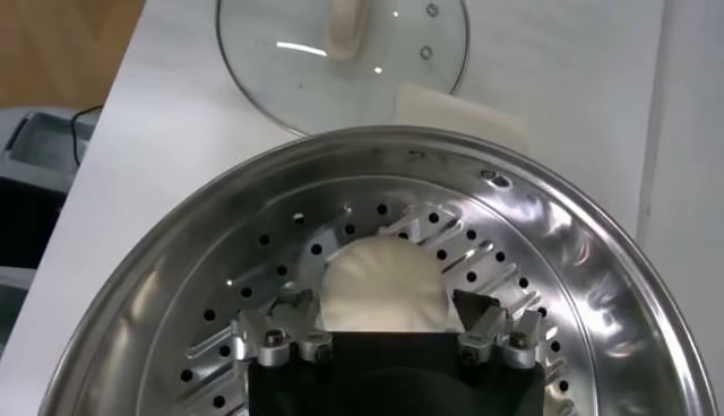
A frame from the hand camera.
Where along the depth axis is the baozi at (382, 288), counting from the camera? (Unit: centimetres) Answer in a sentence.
The range from the camera to the baozi at (382, 288) is 22.5 centimetres.
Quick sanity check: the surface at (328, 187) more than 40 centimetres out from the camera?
no
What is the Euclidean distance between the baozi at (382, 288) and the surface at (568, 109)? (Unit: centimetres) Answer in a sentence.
The baozi at (382, 288) and the surface at (568, 109) are 35.3 centimetres apart.
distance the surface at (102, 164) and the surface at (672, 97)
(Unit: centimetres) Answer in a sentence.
The distance of the surface at (102, 164) from the surface at (672, 97) is about 65.6 centimetres.
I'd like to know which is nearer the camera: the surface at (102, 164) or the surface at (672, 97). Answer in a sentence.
Between the surface at (102, 164) and the surface at (672, 97), the one that comes first in depth is the surface at (102, 164).
